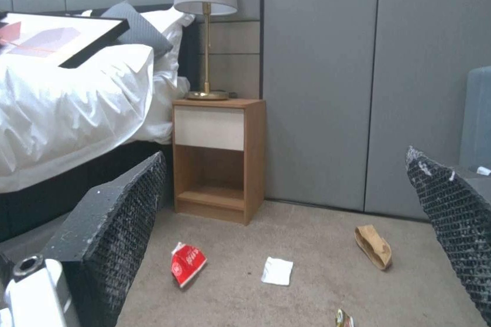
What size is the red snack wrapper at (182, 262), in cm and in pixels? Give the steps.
Real size ≈ 11.0 cm
Edges: (172, 273), (197, 248)
Apparent size = √((197 - 172)² + (273 - 248)²) = 35 px
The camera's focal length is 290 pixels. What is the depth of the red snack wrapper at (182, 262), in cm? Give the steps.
Distance from the camera = focal length × real size / apparent size = 290 × 11.0 / 35 = 91.1 cm
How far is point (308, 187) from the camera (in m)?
1.338
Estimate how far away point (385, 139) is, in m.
1.180
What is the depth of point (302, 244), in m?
1.058
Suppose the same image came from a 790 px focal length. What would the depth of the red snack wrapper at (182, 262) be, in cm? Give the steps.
Distance from the camera = focal length × real size / apparent size = 790 × 11.0 / 35 = 248.3 cm
